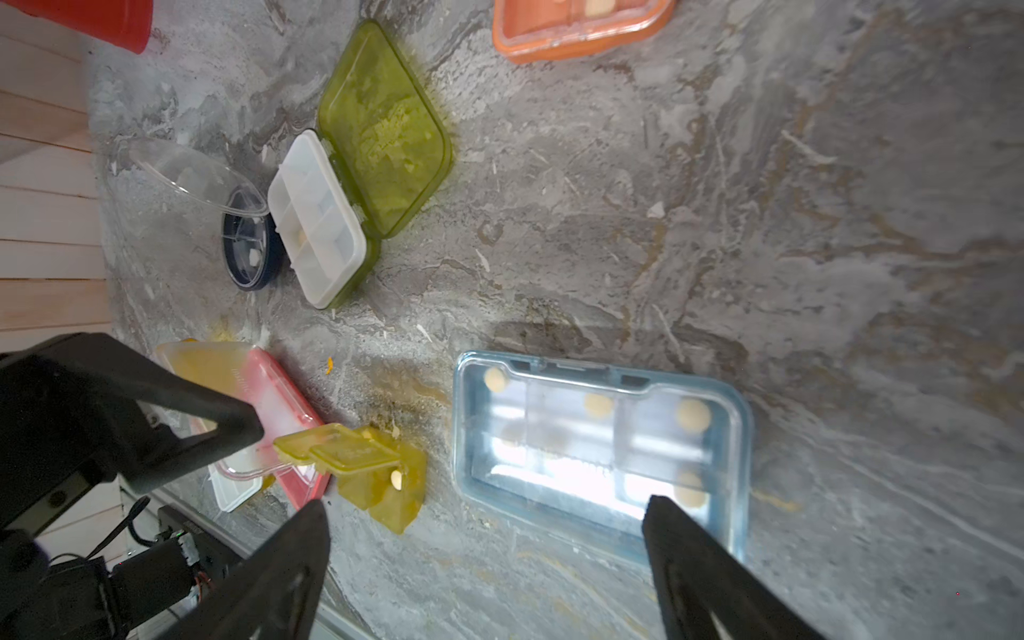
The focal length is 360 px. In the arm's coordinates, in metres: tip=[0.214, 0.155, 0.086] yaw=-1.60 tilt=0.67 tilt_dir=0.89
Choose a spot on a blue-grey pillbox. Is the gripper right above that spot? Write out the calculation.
Blue-grey pillbox: pixel (602, 443)
Where the gripper would land: (580, 431)
Offset right in the image ~ 0.009 m
Offset up in the image ~ -0.004 m
Image right, in the arm's axes = (cos(yaw), sin(yaw)) = (cos(-1.60), sin(-1.60)) = (-0.029, -1.000)
Image up, in the arm's axes = (-sin(yaw), cos(yaw)) = (1.000, -0.029)
Move = offset right * image right + offset up * image up = 0.009 * (-0.029, -1.000) + (-0.004) * (1.000, -0.029) = (-0.004, -0.009) m
Target = tip + move = (0.214, 0.155) + (-0.004, -0.009) = (0.210, 0.146) m
Distance to move = sqrt((-0.004)**2 + (-0.009)**2) = 0.010 m
Lined up (within 0.02 m)? 0.010 < 0.02, so yes
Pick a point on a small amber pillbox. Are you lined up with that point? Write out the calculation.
Small amber pillbox: pixel (386, 487)
Where the gripper would land: (580, 431)
Offset right in the image ~ -0.109 m
Offset up in the image ~ -0.050 m
Image right, in the arm's axes = (cos(yaw), sin(yaw)) = (cos(-1.60), sin(-1.60)) = (-0.029, -1.000)
Image up, in the arm's axes = (-sin(yaw), cos(yaw)) = (1.000, -0.029)
Move = offset right * image right + offset up * image up = -0.109 * (-0.029, -1.000) + (-0.050) * (1.000, -0.029) = (-0.047, 0.110) m
Target = tip + move = (0.214, 0.155) + (-0.047, 0.110) = (0.167, 0.265) m
Distance to move = sqrt((-0.047)**2 + 0.110**2) = 0.120 m
Lined up (within 0.02 m)? 0.120 >= 0.02, so no
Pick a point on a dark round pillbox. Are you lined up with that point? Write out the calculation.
Dark round pillbox: pixel (248, 250)
Where the gripper would land: (580, 431)
Offset right in the image ~ -0.249 m
Offset up in the image ~ 0.082 m
Image right, in the arm's axes = (cos(yaw), sin(yaw)) = (cos(-1.60), sin(-1.60)) = (-0.029, -1.000)
Image up, in the arm's axes = (-sin(yaw), cos(yaw)) = (1.000, -0.029)
Move = offset right * image right + offset up * image up = -0.249 * (-0.029, -1.000) + 0.082 * (1.000, -0.029) = (0.089, 0.247) m
Target = tip + move = (0.214, 0.155) + (0.089, 0.247) = (0.303, 0.402) m
Distance to move = sqrt(0.089**2 + 0.247**2) = 0.263 m
Lined up (within 0.02 m)? 0.263 >= 0.02, so no
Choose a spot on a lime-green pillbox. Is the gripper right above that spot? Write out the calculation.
Lime-green pillbox: pixel (386, 127)
Where the gripper would land: (580, 431)
Offset right in the image ~ -0.119 m
Offset up in the image ~ 0.143 m
Image right, in the arm's axes = (cos(yaw), sin(yaw)) = (cos(-1.60), sin(-1.60)) = (-0.029, -1.000)
Image up, in the arm's axes = (-sin(yaw), cos(yaw)) = (1.000, -0.029)
Move = offset right * image right + offset up * image up = -0.119 * (-0.029, -1.000) + 0.143 * (1.000, -0.029) = (0.146, 0.115) m
Target = tip + move = (0.214, 0.155) + (0.146, 0.115) = (0.360, 0.270) m
Distance to move = sqrt(0.146**2 + 0.115**2) = 0.186 m
Lined up (within 0.02 m)? 0.186 >= 0.02, so no
